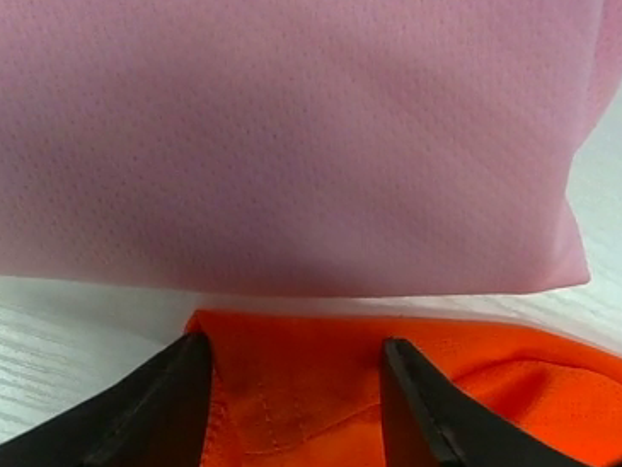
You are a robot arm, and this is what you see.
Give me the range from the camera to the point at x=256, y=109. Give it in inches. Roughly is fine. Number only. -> 3
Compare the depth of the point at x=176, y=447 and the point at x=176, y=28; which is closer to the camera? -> point at x=176, y=28
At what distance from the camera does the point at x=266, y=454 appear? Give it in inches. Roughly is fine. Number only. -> 6
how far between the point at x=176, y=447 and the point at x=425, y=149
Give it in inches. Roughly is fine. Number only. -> 3
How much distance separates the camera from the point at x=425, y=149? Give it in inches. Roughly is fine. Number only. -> 4
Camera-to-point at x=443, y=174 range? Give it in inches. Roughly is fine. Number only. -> 4
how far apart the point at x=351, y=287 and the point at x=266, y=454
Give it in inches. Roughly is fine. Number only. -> 3
